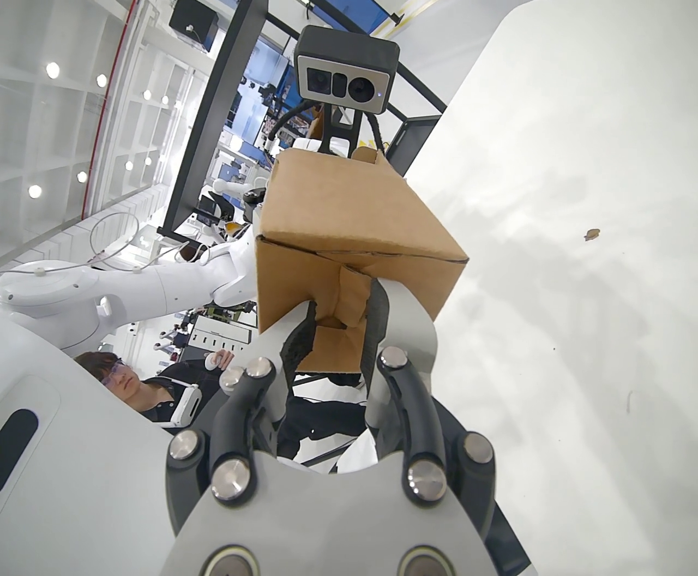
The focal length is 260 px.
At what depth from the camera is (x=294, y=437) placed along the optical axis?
33.66 inches

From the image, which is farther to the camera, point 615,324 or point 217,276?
point 217,276

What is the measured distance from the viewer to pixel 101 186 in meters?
4.071

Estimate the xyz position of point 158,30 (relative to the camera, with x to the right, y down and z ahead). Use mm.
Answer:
(-2744, -3803, 3490)

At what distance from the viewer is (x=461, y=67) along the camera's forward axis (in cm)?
136.8

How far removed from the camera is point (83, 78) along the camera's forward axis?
318.5cm

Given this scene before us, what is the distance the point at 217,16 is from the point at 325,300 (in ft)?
12.632

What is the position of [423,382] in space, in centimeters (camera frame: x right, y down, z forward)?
(2.3, 2.8, 7.7)

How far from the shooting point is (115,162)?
4.135 meters

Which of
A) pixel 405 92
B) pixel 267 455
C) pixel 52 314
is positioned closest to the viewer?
pixel 267 455

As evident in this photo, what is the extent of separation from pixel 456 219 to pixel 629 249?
216 millimetres

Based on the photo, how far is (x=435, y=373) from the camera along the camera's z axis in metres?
0.346

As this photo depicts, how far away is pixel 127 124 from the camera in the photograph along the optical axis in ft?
13.152

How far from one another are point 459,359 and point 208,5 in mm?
3730

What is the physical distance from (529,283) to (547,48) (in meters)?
0.356

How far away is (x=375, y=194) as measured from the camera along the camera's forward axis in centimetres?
13.5

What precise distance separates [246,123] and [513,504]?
12.703ft

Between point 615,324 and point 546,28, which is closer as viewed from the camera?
point 615,324

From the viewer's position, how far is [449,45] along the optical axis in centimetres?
152.7

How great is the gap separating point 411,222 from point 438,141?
1.584ft

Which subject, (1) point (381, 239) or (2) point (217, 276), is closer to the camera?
(1) point (381, 239)

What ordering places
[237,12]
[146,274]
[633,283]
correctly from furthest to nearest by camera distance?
[237,12], [146,274], [633,283]

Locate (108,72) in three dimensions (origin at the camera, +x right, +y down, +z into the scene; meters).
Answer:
(-3.517, -3.207, 3.528)
